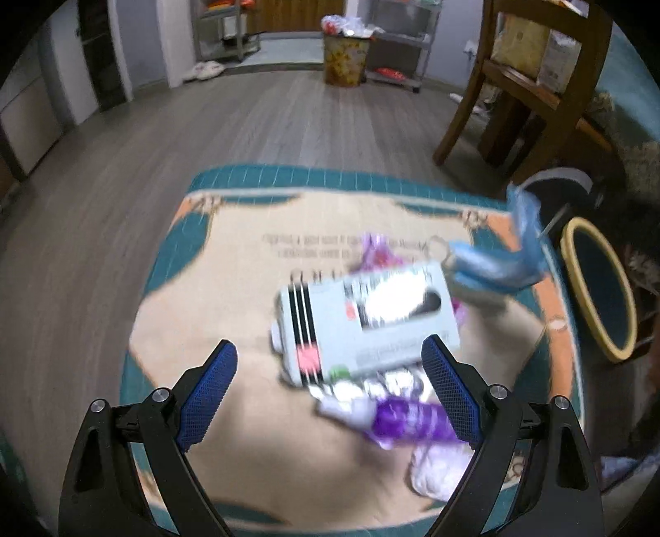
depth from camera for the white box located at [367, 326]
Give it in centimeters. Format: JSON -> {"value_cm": 17.5}
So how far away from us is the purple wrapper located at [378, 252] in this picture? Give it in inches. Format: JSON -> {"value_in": 8.3}
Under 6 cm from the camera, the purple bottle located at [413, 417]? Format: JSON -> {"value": false}
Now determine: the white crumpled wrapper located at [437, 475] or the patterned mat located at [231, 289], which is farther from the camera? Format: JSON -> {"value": "patterned mat"}
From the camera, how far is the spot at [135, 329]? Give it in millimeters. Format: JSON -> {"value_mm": 185}
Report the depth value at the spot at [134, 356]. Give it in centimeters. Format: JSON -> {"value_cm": 17.1}
